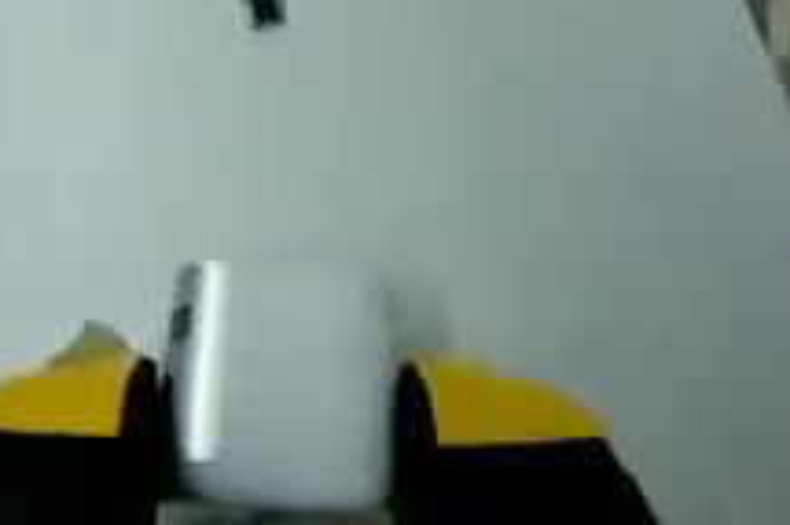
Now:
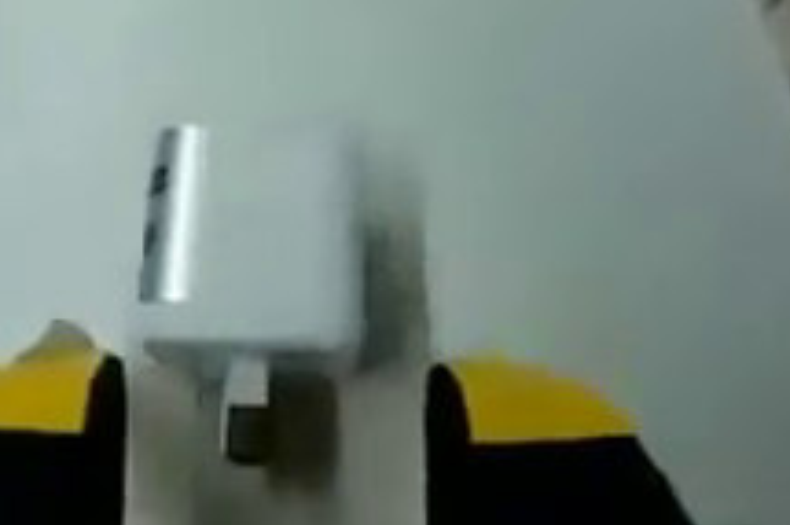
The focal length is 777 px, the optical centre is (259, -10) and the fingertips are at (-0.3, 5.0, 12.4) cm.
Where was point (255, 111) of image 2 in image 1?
[275, 224]
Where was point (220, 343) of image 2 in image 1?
[245, 503]
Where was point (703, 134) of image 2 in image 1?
[720, 223]
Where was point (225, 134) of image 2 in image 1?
[248, 266]
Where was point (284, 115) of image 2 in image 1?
[305, 233]
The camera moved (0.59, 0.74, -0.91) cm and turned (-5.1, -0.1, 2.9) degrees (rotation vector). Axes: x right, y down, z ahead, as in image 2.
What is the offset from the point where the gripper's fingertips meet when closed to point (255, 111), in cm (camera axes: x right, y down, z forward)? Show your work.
In image 1: (275, 224)
Lens distortion: too large to triangulate
Depth by eye ~ 16.8 cm
Right of the camera = (x - centre x) * depth / focal length = (255 - 259) * 16.8 / 777 = -0.1 cm
Down from the camera = (y - centre y) * depth / focal length = (111 - (-10)) * 16.8 / 777 = 2.6 cm
From the fingertips = (right, down, depth) - fingertips = (-0.1, 2.6, 16.8) - (-0.3, 5.0, 12.4) = (0.2, -2.4, 4.4) cm
Would closing now pinch that exact spot? no
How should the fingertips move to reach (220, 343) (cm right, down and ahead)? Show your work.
In image 1: (245, 503)
Lens distortion: too large to triangulate
Depth by eye ~ 10.9 cm
Right of the camera ~ -0.6 cm
Down from the camera ~ 5.3 cm
From the fingertips = (right, down, depth) - fingertips = (-0.6, 5.3, 10.9) - (-0.3, 5.0, 12.4) = (-0.3, 0.3, -1.5) cm
Would closing now pinch that exact spot? yes
